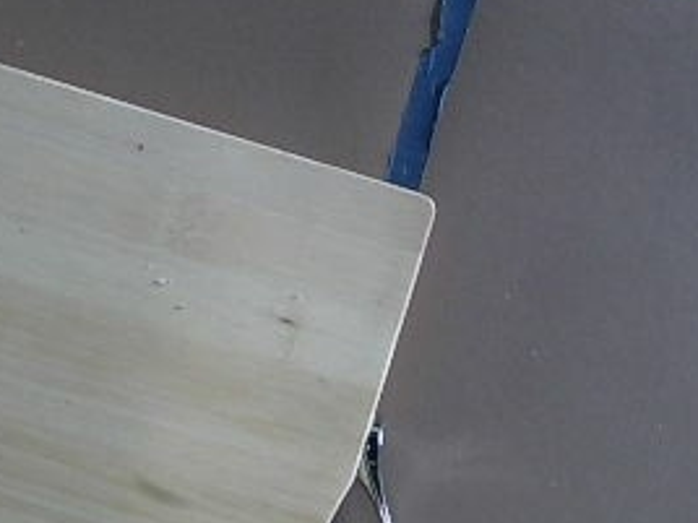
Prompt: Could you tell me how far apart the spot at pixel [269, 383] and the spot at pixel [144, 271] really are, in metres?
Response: 0.046 metres

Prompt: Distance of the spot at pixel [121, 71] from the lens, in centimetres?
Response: 33.7 centimetres

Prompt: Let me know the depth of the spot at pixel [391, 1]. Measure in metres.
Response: 0.339 metres

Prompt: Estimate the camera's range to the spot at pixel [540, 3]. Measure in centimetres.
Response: 34.1 centimetres

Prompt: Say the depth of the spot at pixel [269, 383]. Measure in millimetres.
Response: 329 millimetres

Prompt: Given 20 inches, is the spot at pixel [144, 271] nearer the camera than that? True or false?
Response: True

